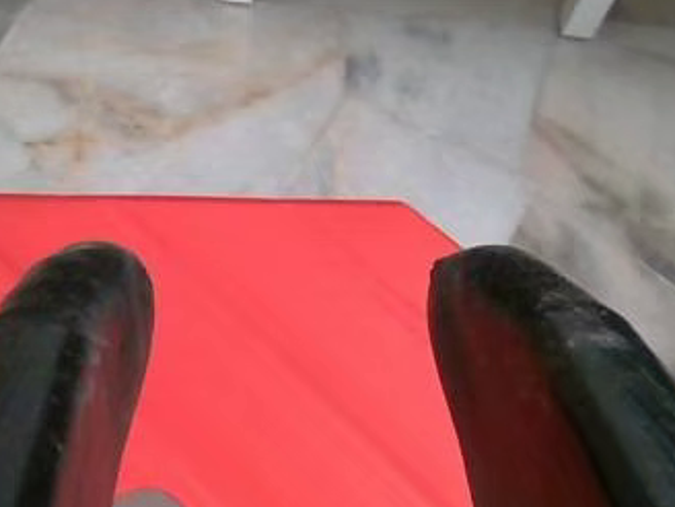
camera-to-point at x=93, y=328 distance - 73 millimeters
the point at x=669, y=17 to the point at x=556, y=390 dist - 1104 millimeters
larger camera distance the point at x=556, y=390 or the point at x=616, y=38 - The point at x=616, y=38
the point at x=669, y=17 camera depth - 1059 millimeters
camera-nearest of the point at x=169, y=5 and the point at x=291, y=289 - The point at x=291, y=289
camera depth of the point at x=577, y=339 - 73 millimeters
